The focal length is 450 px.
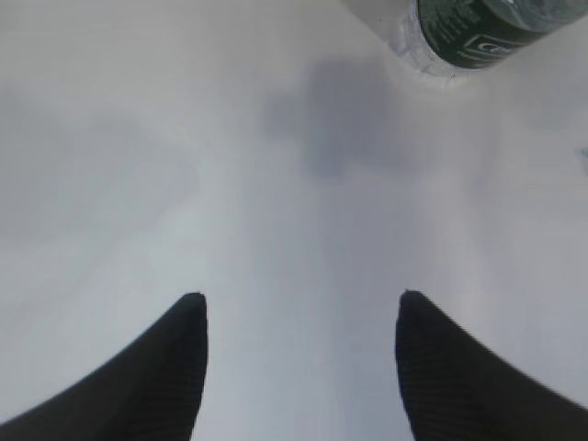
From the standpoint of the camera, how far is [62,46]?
0.773ft

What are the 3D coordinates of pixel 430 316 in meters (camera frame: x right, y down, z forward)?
(0.030, 0.025, 0.102)

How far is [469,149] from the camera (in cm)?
25.7

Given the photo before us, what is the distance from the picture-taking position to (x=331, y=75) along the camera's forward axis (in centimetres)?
24.9

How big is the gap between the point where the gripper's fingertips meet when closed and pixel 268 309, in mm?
130

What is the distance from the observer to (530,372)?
0.860ft

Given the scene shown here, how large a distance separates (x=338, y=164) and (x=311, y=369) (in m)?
0.114

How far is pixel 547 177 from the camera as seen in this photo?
0.858 feet

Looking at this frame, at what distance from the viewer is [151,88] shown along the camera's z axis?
240 millimetres

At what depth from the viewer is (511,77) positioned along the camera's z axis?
10.19 inches

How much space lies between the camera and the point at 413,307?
0.350ft

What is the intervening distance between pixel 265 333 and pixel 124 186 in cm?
10.9

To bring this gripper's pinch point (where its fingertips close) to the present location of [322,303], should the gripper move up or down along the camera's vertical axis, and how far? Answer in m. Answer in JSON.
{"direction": "down", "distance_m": 0.022}

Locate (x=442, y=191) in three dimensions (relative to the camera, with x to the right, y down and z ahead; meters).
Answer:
(0.084, -0.008, 0.256)

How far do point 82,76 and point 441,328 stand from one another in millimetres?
220

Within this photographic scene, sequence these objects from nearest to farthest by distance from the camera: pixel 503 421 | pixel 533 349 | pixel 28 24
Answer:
pixel 503 421, pixel 28 24, pixel 533 349

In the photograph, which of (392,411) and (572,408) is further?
(392,411)

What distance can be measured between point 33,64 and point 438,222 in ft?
0.760

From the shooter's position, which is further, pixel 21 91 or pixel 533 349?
pixel 533 349

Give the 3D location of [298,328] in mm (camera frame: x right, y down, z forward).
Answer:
(2, 68, 249)

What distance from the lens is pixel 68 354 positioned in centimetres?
23.8

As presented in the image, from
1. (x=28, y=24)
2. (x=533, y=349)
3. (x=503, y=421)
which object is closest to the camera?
(x=503, y=421)

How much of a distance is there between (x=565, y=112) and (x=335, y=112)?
134mm

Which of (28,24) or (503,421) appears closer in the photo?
(503,421)

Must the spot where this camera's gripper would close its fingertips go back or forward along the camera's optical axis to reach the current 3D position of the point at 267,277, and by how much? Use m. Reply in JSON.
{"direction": "forward", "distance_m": 0.127}

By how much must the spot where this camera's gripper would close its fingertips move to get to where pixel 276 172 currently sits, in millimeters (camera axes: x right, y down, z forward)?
(-12, -50, 126)

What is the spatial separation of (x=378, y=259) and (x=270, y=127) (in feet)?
0.311
